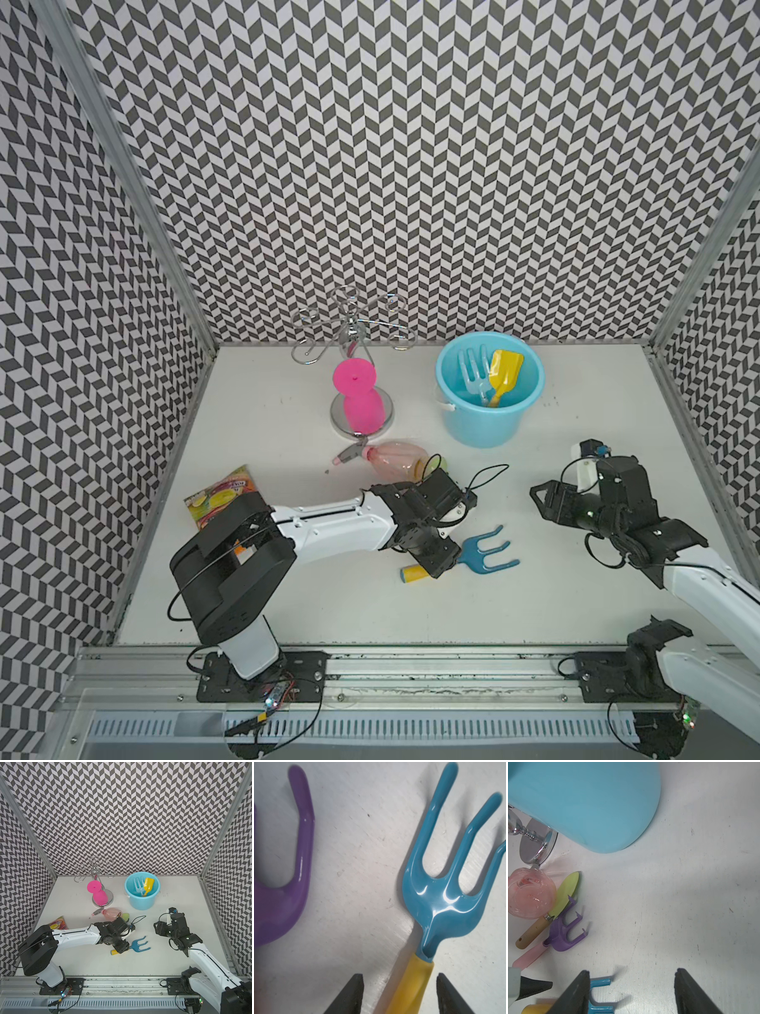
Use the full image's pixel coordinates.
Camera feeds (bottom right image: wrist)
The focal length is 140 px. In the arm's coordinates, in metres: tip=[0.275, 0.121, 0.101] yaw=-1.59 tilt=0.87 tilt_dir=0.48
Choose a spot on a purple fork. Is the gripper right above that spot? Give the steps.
Purple fork: pixel (564, 934)
Spot straight below the gripper: (664, 958)
Offset right in the image ≈ -0.178 m
Offset up in the image ≈ 0.025 m
Image right, in the arm's axes = (cos(yaw), sin(yaw)) = (cos(-1.59), sin(-1.59)) = (-0.019, -1.000)
Image up, in the arm's axes = (-sin(yaw), cos(yaw)) = (1.000, -0.019)
Move = offset right × image right + offset up × image up = -0.178 × (-0.019, -1.000) + 0.025 × (1.000, -0.019) = (0.028, 0.178) m
New position = tip + move = (0.275, 0.121) + (0.028, 0.178) = (0.303, 0.299) m
Distance to move = √(0.028² + 0.178²) = 0.180 m
Lined up (within 0.02 m)? 0.180 ≥ 0.02, so no
